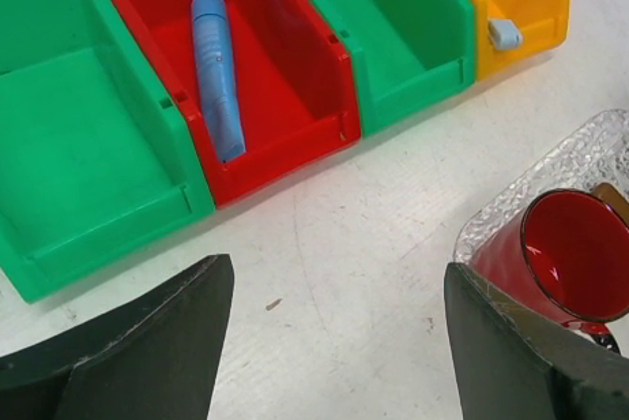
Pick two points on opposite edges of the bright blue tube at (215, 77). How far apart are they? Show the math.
Physical size: about 2.6 cm
Edge pixels: (199, 80), (234, 75)
Size in pixels = sqrt((234 - 199)^2 + (80 - 75)^2) = 35 px
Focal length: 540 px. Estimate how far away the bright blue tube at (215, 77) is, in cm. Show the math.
Depth = focal length * physical size / size in pixels = 540 * 2.6 / 35 = 40.1 cm
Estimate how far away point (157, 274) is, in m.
0.352
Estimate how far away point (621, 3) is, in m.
0.593
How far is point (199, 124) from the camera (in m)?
0.318
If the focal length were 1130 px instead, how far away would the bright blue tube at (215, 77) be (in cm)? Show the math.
Depth = focal length * physical size / size in pixels = 1130 * 2.6 / 35 = 83.9 cm
